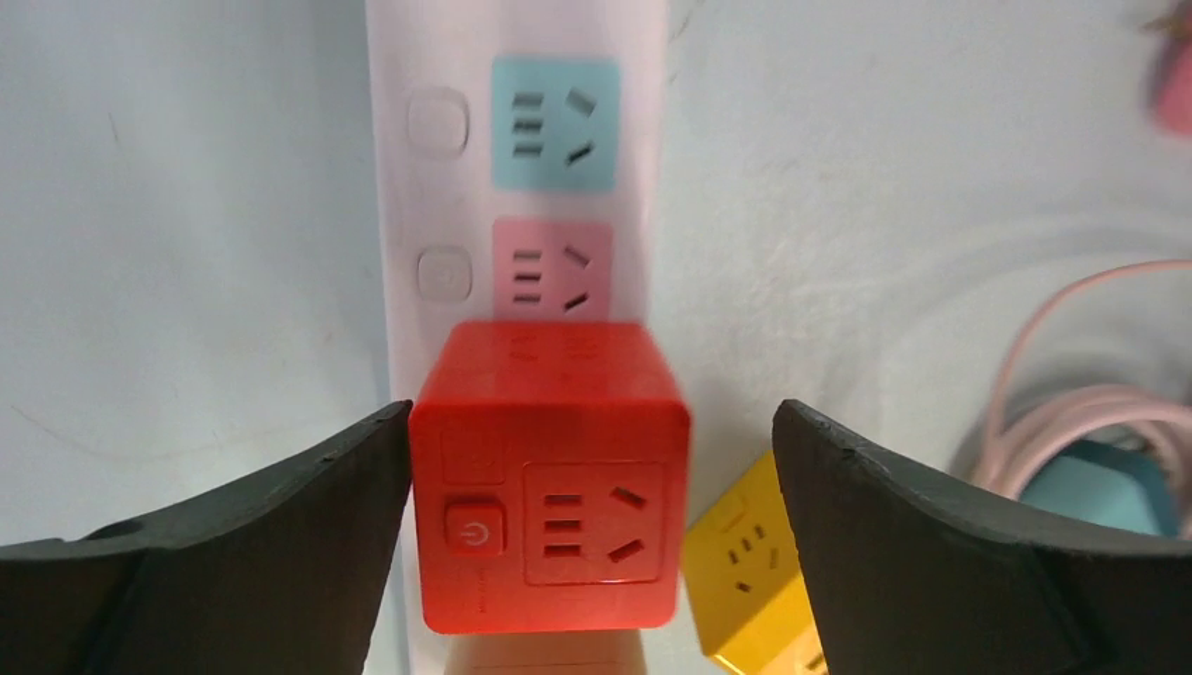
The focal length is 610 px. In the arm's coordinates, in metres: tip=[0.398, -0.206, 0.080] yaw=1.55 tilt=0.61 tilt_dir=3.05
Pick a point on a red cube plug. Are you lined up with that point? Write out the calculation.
Red cube plug: pixel (548, 478)
Spot straight below the gripper: (593, 415)
Error right in the image ≈ -0.010 m
Error up in the image ≈ 0.000 m
Image right, in the arm's axes = (cos(yaw), sin(yaw)) = (cos(1.55), sin(1.55)) = (0.021, 1.000)
Image up, in the arm's axes = (-sin(yaw), cos(yaw)) = (-1.000, 0.021)
Move = error right × image right + error up × image up = -0.010 × (0.021, 1.000) + 0.000 × (-1.000, 0.021) = (0.000, -0.010) m
Target = tip + move = (0.398, -0.206) + (0.000, -0.010) = (0.398, -0.216) m
Distance to move = √(0.000² + (-0.010)²) = 0.010 m
Lined up (within 0.02 m)? 0.010 < 0.02, so yes
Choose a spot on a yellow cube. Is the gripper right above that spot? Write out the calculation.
Yellow cube: pixel (745, 577)
Spot straight below the gripper: (593, 415)
Error right in the image ≈ 0.048 m
Error up in the image ≈ -0.068 m
Image right, in the arm's axes = (cos(yaw), sin(yaw)) = (cos(1.55), sin(1.55)) = (0.021, 1.000)
Image up, in the arm's axes = (-sin(yaw), cos(yaw)) = (-1.000, 0.021)
Move = error right × image right + error up × image up = 0.048 × (0.021, 1.000) + (-0.068) × (-1.000, 0.021) = (0.069, 0.047) m
Target = tip + move = (0.398, -0.206) + (0.069, 0.047) = (0.467, -0.159) m
Distance to move = √(0.069² + 0.047²) = 0.083 m
Lined up (within 0.02 m)? 0.083 ≥ 0.02, so no
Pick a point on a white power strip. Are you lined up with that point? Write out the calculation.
White power strip: pixel (408, 211)
Spot straight below the gripper: (593, 415)
Error right in the image ≈ -0.050 m
Error up in the image ≈ 0.048 m
Image right, in the arm's axes = (cos(yaw), sin(yaw)) = (cos(1.55), sin(1.55)) = (0.021, 1.000)
Image up, in the arm's axes = (-sin(yaw), cos(yaw)) = (-1.000, 0.021)
Move = error right × image right + error up × image up = -0.050 × (0.021, 1.000) + 0.048 × (-1.000, 0.021) = (-0.049, -0.049) m
Target = tip + move = (0.398, -0.206) + (-0.049, -0.049) = (0.349, -0.255) m
Distance to move = √((-0.049)² + (-0.049)²) = 0.069 m
Lined up (within 0.02 m)? 0.069 ≥ 0.02, so no
